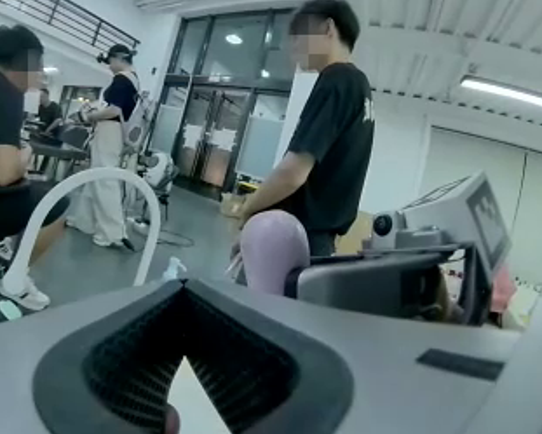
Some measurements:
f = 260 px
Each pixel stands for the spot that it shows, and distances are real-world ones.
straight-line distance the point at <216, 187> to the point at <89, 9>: 5.29 m
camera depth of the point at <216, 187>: 5.29 m
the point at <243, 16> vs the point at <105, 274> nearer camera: the point at <105, 274>
